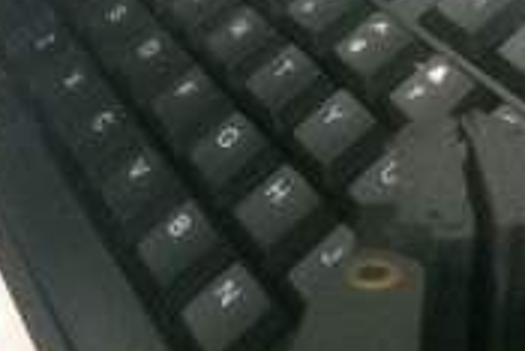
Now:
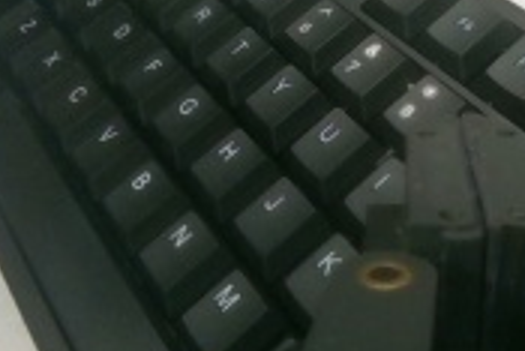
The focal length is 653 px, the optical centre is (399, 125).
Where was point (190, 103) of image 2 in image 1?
[230, 134]
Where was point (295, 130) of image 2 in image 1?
[351, 166]
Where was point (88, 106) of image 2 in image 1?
[115, 136]
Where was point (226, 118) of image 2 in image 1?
[271, 152]
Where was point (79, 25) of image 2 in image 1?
[101, 42]
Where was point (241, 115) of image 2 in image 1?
[288, 148]
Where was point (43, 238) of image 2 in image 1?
[70, 291]
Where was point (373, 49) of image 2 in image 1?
[437, 72]
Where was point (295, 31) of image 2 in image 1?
[345, 50]
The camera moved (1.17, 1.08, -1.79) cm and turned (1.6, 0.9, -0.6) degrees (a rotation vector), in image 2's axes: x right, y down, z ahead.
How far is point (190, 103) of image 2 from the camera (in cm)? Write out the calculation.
In image 1: (230, 134)
Lens distortion: small
Corrected for the turn = (230, 134) rotated by (-1.6, -0.9, 0.6) degrees = (219, 150)
Disparity in y = 150 - 103 = 47 px
Pixels from centre = 150 - 125 = 25 px
Depth = (focal length * move down - pixels from centre * move ahead) / disparity = (653 * 1.08 - 25 * (-1.79)) / 47 = (705.24 - (-44.75)) / 47 = 749.99 / 47 = 16.0 cm
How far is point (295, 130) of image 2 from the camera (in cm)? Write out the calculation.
In image 1: (351, 166)
Lens distortion: small
Corrected for the turn = (351, 166) rotated by (-1.6, -0.9, 0.6) degrees = (340, 184)
Disparity in y = 184 - 130 = 54 px
Pixels from centre = 184 - 125 = 59 px
Depth = (focal length * move down - pixels from centre * move ahead) / disparity = (653 * 1.08 - 59 * (-1.79)) / 54 = (705.24 - (-105.61)) / 54 = 810.85 / 54 = 15.0 cm
